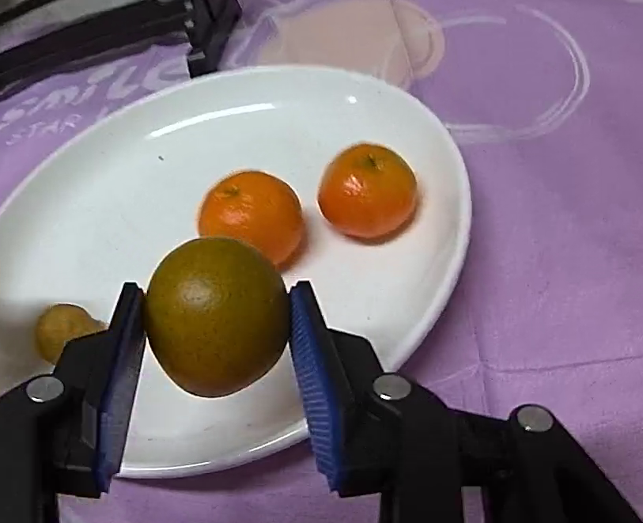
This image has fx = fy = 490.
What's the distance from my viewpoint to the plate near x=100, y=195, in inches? Approx. 11.1 inches.
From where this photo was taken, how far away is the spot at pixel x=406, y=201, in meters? Approx. 0.204 meters.
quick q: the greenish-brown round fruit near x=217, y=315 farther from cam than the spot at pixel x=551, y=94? No.
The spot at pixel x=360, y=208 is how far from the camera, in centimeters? Approx. 20.1 centimeters.
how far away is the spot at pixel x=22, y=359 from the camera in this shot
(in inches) Approx. 7.6 inches.
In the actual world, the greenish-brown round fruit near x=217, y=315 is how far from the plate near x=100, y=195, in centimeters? Approx. 21.6 centimeters.
